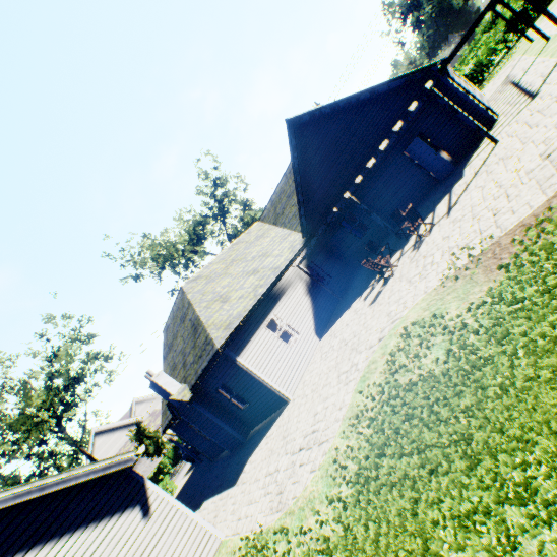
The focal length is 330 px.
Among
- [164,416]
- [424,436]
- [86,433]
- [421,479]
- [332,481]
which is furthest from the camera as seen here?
[86,433]

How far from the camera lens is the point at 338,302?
1746 centimetres

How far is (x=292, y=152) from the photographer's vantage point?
56.8 ft

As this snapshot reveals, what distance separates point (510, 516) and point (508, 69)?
2503 cm

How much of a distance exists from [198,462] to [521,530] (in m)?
25.7

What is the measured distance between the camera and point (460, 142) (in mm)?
14259

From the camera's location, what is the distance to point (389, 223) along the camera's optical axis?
57.3 ft

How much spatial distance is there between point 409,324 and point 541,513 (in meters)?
5.09

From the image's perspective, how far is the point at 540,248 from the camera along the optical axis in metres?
5.00

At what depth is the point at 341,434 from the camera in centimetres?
685

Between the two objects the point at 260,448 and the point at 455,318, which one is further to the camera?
the point at 260,448

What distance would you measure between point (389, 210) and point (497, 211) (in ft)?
32.7

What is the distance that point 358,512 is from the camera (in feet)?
14.8

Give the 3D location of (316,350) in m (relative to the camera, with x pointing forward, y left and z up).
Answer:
(14.46, -1.73, -3.24)

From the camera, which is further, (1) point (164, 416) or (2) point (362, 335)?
(1) point (164, 416)

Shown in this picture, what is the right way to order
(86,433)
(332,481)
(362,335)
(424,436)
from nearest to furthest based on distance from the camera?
1. (424,436)
2. (332,481)
3. (362,335)
4. (86,433)

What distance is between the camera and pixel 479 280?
6084 mm

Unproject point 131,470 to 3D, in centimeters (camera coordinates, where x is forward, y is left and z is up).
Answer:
(900, 406, -533)

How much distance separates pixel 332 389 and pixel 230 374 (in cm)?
560

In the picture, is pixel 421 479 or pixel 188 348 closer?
pixel 421 479

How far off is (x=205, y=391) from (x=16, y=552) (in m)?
8.25

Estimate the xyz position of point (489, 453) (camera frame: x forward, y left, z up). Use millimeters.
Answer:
(3320, -2260, -1879)

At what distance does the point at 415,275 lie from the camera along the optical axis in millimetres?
9465
